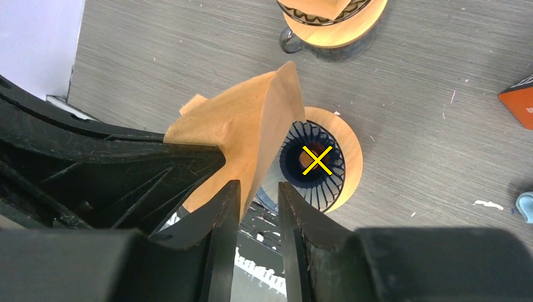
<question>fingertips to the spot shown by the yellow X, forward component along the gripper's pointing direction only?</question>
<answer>4.5 inches</answer>
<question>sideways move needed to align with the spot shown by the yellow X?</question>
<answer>Right by 2.6 inches</answer>
